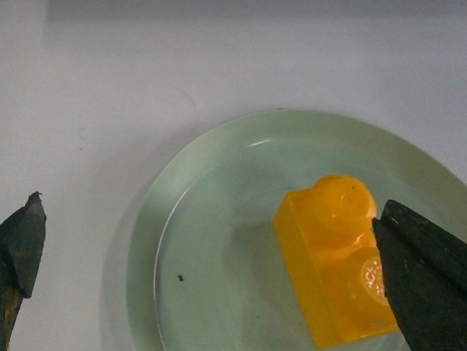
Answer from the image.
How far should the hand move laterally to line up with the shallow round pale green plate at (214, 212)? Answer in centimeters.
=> Right 1.3 centimeters.
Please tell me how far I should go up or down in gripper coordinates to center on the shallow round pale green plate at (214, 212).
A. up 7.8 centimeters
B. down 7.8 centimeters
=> B
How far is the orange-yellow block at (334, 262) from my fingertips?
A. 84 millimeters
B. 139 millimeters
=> A
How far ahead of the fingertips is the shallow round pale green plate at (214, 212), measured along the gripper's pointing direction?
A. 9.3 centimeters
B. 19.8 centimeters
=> A
